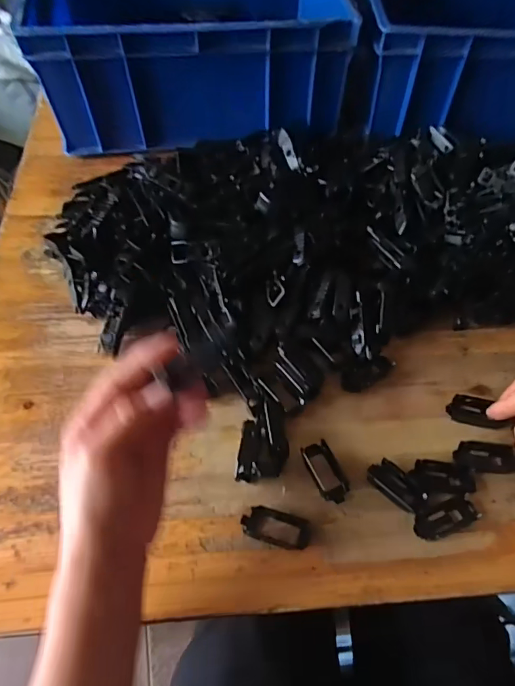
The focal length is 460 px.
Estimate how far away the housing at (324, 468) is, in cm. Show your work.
Edges: (311, 444), (342, 502)
True span ≈ 5.3 cm
Span in the image = √((342 − 311)² + (502 − 444)²) = 66 px
Distance from the camera = focal length × true span / span in the image = 460 × 5.3 / 66 = 36.9 cm
